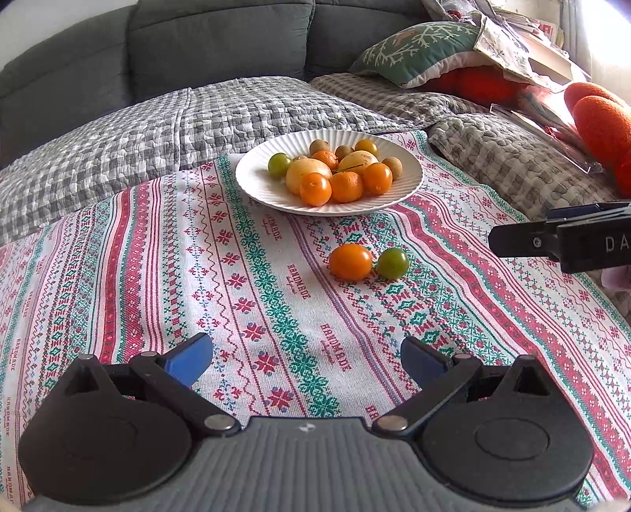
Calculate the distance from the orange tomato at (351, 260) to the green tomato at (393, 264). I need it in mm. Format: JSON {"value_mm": 35}
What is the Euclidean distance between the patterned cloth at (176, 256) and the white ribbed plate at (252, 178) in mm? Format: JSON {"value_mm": 122}
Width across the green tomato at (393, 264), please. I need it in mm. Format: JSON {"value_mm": 26}
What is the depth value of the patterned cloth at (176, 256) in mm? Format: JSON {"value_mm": 257}
